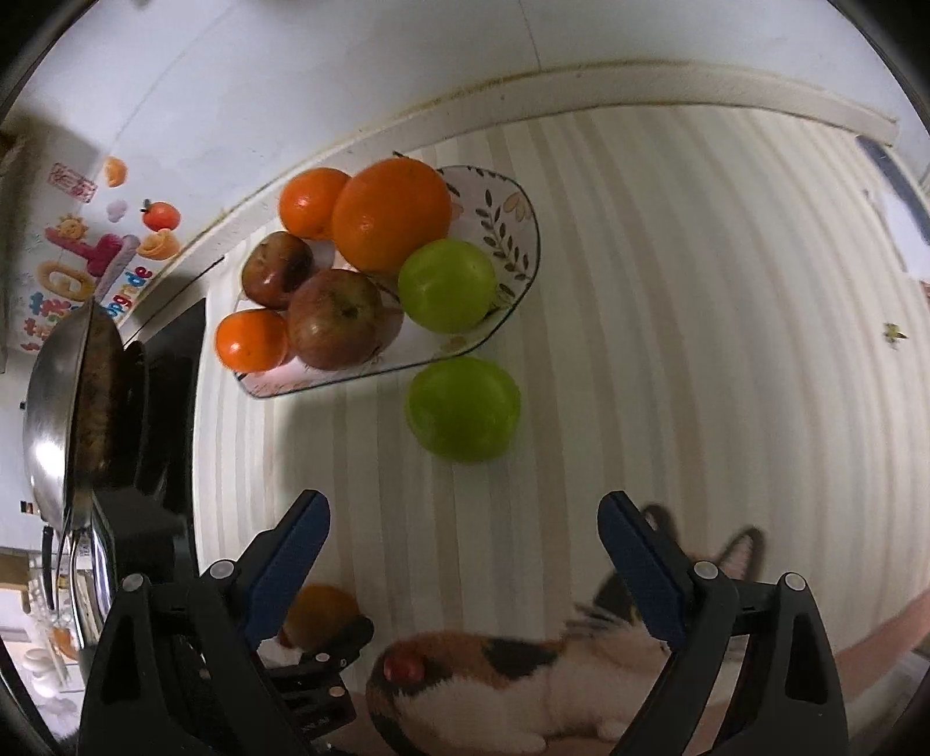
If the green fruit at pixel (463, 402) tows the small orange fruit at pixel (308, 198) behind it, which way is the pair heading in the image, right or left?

Right.

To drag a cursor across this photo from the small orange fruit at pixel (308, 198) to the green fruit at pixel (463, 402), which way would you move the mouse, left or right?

Right.

